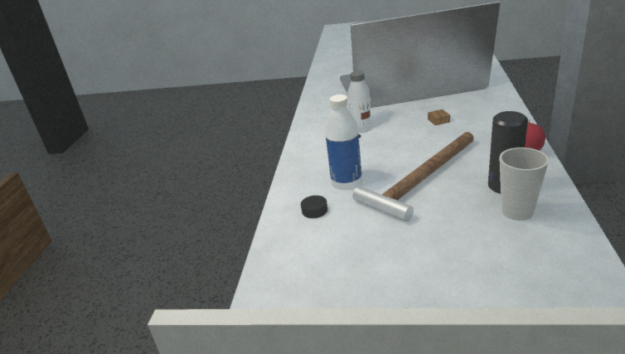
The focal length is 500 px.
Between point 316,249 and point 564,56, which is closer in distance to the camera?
point 316,249

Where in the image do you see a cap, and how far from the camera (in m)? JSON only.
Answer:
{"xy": [314, 206], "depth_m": 0.854}

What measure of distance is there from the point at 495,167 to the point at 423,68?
0.423 m

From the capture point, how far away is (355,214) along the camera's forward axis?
85.1 cm

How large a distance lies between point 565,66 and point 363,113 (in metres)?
1.457

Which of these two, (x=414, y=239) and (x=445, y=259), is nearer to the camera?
(x=445, y=259)

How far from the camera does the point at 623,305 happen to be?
2.021 ft

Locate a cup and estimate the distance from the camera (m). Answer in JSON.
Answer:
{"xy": [521, 181], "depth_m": 0.737}

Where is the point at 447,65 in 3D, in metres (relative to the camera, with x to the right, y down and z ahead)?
(0.319, -0.264, 1.179)

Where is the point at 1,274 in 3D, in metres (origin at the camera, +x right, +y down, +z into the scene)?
(-1.279, 0.402, 2.048)

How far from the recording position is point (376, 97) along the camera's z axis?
1.205 m

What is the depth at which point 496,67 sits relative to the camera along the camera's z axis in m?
1.349

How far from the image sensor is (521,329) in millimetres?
435

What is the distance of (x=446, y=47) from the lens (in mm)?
1151

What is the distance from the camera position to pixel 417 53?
3.770ft

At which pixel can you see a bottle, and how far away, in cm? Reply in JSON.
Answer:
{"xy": [342, 145], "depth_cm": 87.2}

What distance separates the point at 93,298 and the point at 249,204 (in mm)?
803

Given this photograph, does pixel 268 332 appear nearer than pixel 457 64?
Yes

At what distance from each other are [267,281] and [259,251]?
0.074 m

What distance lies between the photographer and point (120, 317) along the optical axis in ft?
6.135
